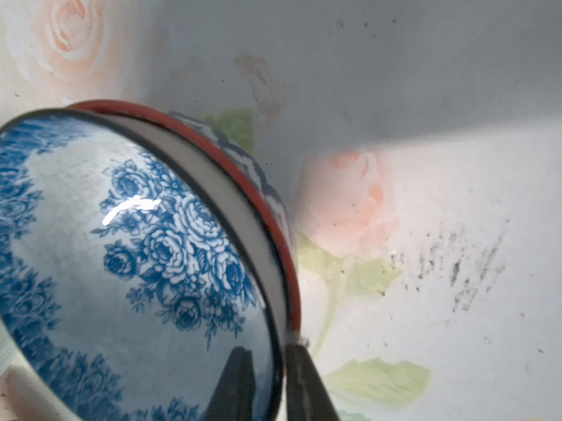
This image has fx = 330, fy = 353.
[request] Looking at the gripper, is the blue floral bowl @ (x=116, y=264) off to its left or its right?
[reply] Left.
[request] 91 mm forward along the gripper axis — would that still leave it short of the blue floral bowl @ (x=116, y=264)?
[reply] No.
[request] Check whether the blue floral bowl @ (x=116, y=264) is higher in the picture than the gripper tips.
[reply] Yes.
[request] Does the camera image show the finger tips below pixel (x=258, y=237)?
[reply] Yes.
